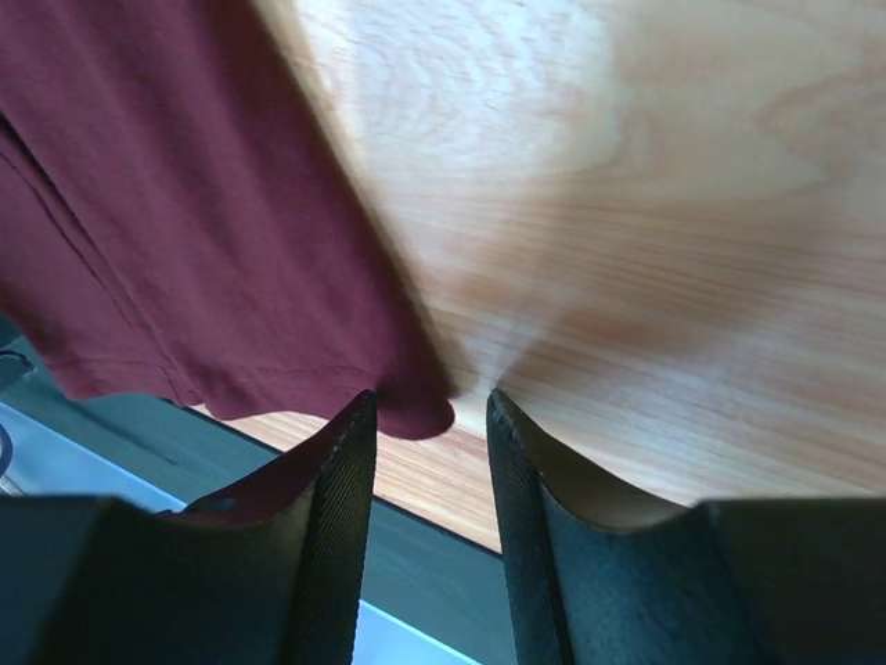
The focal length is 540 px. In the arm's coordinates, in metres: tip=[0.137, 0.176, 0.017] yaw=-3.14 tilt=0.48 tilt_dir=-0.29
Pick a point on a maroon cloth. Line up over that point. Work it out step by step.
Maroon cloth: at (191, 255)
Where the gripper would land: (435, 399)
Offset right in the picture ≈ -0.076 m
Offset up in the picture ≈ 0.028 m
Picture right, in the arm's axes = (cos(yaw), sin(yaw)) = (cos(-3.14), sin(-3.14)) = (-1.000, -0.002)
Picture up, in the arm's axes = (-sin(yaw), cos(yaw)) = (0.002, -1.000)
Move = offset right × picture right + offset up × picture up = -0.076 × (-1.000, -0.002) + 0.028 × (0.002, -1.000) = (0.076, -0.028) m
Goal = tip + move = (0.137, 0.176) + (0.076, -0.028) = (0.213, 0.148) m
Length of the move = √(0.076² + (-0.028)²) = 0.081 m
Lined up before the move (within 0.02 m)? 0.081 ≥ 0.02, so no
